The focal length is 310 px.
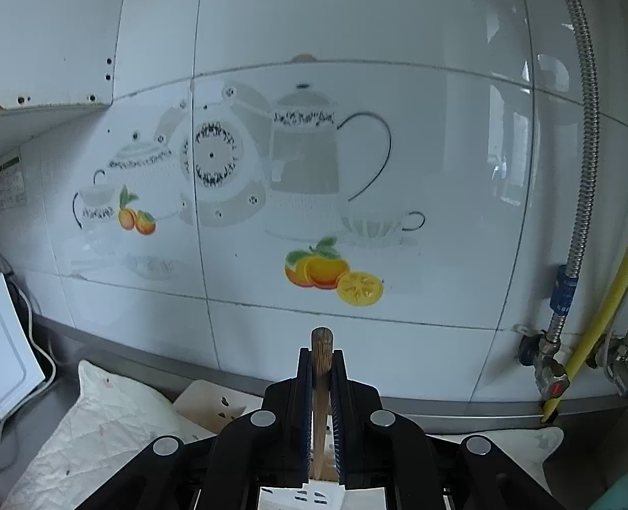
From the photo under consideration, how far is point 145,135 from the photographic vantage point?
298 mm

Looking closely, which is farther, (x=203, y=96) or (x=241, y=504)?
(x=203, y=96)

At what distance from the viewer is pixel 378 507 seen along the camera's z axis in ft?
0.943

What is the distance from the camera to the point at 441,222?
0.268 metres

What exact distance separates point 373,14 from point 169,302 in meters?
0.395

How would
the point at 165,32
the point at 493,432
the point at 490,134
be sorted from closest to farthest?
the point at 490,134 → the point at 165,32 → the point at 493,432

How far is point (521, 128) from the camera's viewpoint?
221mm

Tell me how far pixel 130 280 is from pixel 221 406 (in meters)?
0.206

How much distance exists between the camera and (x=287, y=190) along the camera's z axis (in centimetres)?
28.9

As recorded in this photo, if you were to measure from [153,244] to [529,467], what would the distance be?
0.599m

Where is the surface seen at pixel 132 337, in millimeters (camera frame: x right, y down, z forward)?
(-281, 121, 410)

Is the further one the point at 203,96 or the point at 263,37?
the point at 203,96

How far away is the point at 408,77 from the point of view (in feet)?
0.762

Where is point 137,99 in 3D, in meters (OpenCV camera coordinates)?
(-0.200, -0.183, 0.285)

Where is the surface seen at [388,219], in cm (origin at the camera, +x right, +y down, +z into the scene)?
(6.8, -3.3, 27.8)

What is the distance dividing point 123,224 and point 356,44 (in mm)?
333

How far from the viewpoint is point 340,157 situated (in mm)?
269

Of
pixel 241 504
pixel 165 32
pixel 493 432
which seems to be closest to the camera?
pixel 241 504

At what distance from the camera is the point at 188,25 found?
0.810ft

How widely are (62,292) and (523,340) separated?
2.310 ft

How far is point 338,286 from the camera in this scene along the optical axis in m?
0.310

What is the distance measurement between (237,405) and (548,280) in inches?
14.50

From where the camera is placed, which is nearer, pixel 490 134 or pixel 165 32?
pixel 490 134
